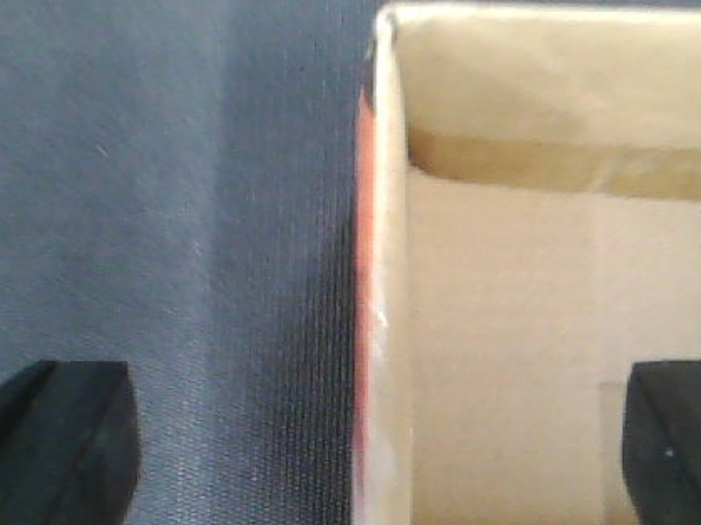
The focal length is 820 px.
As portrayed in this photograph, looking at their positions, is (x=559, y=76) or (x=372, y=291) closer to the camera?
(x=372, y=291)

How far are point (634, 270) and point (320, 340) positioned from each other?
4.32 inches

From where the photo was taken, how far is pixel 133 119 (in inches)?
11.78

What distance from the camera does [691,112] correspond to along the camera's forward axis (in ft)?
0.681

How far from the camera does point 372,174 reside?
0.507 feet

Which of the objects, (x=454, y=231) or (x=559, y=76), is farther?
(x=454, y=231)

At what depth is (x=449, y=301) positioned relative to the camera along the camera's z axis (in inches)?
11.24

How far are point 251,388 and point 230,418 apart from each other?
12 millimetres

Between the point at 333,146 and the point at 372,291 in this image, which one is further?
the point at 333,146

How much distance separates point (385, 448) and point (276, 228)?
6.41 inches

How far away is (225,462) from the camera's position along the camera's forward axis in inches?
11.12

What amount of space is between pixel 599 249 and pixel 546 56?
11.8 centimetres

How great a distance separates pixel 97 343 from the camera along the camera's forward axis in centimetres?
28.7

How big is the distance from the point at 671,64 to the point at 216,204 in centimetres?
16.7

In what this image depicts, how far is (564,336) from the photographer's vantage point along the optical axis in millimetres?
282

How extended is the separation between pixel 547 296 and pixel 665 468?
0.191 meters

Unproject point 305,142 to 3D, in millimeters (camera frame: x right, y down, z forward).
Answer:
(-16, -43, 293)

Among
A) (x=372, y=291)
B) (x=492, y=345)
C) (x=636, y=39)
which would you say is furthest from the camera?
(x=492, y=345)

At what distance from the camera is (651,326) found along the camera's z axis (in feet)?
0.928

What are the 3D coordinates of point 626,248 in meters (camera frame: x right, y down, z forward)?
(0.095, -0.005, 0.283)

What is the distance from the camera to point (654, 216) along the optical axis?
0.929 ft

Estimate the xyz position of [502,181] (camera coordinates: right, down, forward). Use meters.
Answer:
(0.053, -0.028, 0.283)

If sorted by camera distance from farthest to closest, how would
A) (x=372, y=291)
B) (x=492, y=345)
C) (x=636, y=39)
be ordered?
(x=492, y=345) > (x=636, y=39) > (x=372, y=291)
